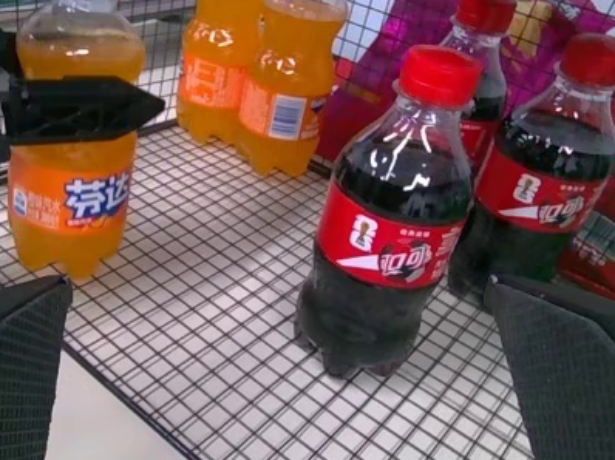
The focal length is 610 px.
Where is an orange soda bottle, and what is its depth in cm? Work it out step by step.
Position in the image: (292, 73)
Edges: (261, 45), (333, 63)
Span in pixels = sqrt((333 - 261)**2 + (63 - 45)**2) = 74 px
Real span ~ 5.0 cm
Distance from the camera = focal length * real span / span in pixels = 610 * 5.0 / 74 = 41.2 cm
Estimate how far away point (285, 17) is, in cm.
39.0
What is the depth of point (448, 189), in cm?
24.4
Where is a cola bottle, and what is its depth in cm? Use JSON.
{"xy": [399, 199], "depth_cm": 24.5}
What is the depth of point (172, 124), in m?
0.50
